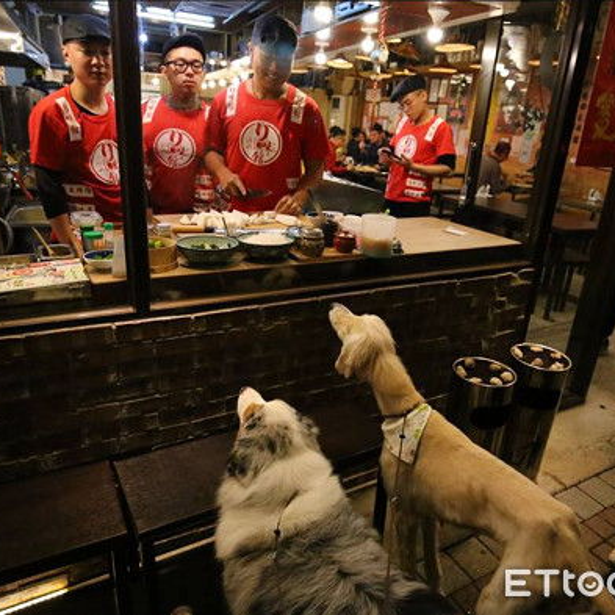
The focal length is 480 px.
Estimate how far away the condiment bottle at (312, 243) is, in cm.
263.1
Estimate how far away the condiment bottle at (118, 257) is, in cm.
217.0
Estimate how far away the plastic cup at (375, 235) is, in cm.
268.6
